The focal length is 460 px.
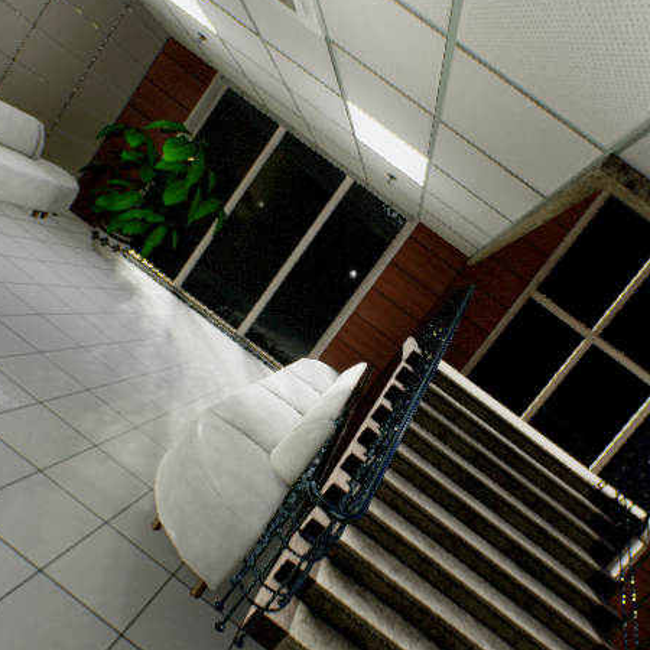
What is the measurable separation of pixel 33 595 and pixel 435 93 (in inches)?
139

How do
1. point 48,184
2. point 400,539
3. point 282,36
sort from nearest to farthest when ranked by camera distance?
point 400,539 < point 282,36 < point 48,184

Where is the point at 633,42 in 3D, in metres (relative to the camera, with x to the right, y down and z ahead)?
(1.10, -1.00, 1.59)

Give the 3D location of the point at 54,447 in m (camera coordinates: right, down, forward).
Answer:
(-1.72, 0.79, 3.10)

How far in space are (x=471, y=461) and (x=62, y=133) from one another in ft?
24.3

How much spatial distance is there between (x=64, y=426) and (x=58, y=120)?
5693mm

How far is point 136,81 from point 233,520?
7.70 metres

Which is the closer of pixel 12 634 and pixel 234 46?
pixel 12 634

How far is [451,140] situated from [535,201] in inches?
31.1

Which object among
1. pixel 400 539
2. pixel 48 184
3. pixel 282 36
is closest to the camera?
pixel 400 539

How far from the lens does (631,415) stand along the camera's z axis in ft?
22.9

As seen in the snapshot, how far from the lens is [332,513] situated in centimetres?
242

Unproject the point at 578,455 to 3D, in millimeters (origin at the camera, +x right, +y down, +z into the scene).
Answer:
(4153, 2141, 7154)

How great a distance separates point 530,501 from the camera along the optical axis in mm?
4312

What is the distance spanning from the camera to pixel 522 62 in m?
2.13

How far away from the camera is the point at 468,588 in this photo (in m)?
3.28

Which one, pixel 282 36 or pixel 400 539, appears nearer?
pixel 400 539

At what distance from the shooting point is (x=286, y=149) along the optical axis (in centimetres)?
780

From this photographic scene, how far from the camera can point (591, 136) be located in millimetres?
2234

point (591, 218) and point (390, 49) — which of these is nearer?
point (390, 49)

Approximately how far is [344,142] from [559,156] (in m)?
3.82

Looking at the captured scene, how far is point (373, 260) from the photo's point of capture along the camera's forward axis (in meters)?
7.61

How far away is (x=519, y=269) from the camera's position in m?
7.05
